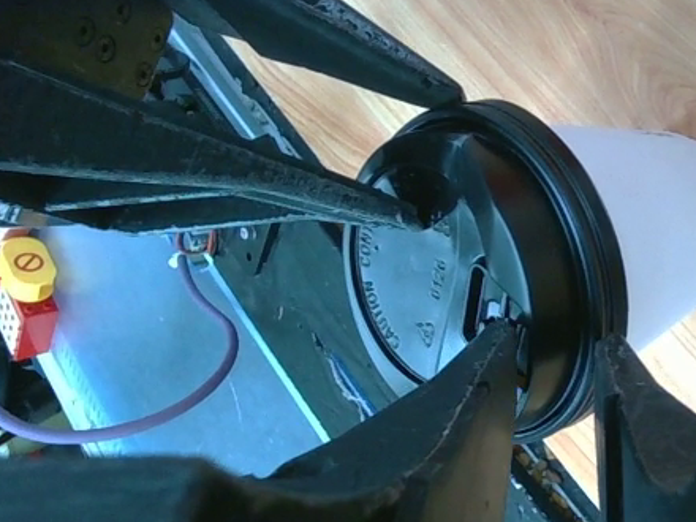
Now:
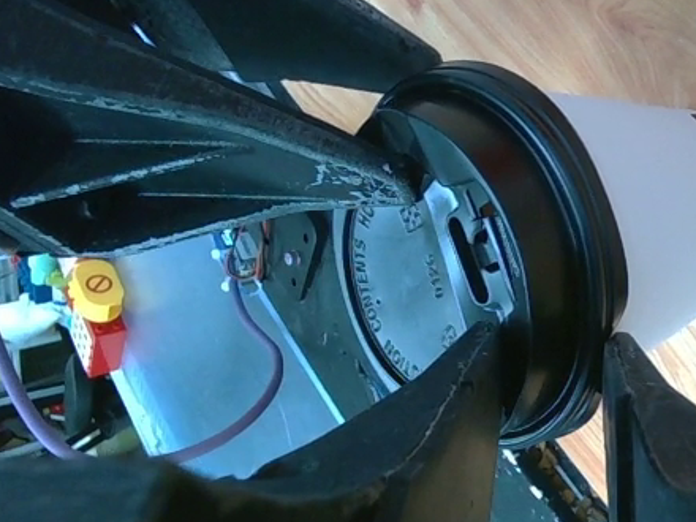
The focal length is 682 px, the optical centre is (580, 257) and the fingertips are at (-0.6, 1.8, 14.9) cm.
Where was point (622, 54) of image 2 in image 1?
[584, 36]
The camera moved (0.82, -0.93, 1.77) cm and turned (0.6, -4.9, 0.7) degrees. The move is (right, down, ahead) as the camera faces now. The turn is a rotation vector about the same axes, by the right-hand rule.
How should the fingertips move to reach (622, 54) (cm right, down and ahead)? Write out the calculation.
In image 1: (584, 36)
Lens distortion: small
Corrected for the turn = (584, 36) rotated by (-0.6, 4.9, -0.7) degrees = (640, 43)
Shift in x = 640 - 622 = 18 px
Pixels from centre = 640 - 580 = 60 px
Depth = (focal length * move right - pixels from centre * move ahead) / shift = (682 * 0.82 - 60 * 1.77) / 18 = (559.24 - 106.2) / 18 = 453.04 / 18 = 25.2 cm
Right of the camera = (x - centre x) * depth / focal length = (622 - 580) * 25.2 / 682 = 1.6 cm
Down from the camera = (y - centre y) * depth / focal length = (54 - 257) * 25.2 / 682 = -7.5 cm
Offset = (right, down, depth) - fingertips = (1.6, -7.5, 25.2) - (-0.6, 1.8, 14.9) = (2.2, -9.3, 10.3) cm
Between the fingers? no
